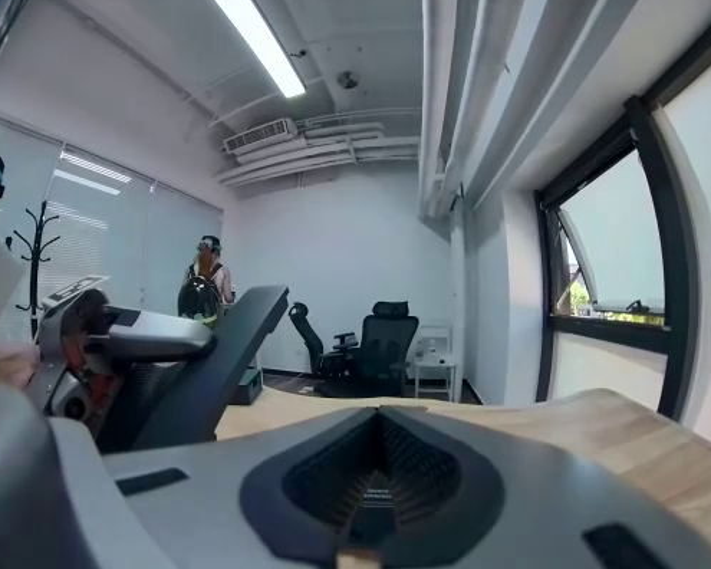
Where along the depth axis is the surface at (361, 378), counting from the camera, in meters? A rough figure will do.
Roughly 1.6 meters.
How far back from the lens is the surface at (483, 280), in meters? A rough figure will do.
Roughly 1.7 meters.
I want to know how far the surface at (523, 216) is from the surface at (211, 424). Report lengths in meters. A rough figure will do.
Roughly 1.7 meters.
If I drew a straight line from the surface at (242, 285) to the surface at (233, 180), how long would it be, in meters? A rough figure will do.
Roughly 1.4 meters.
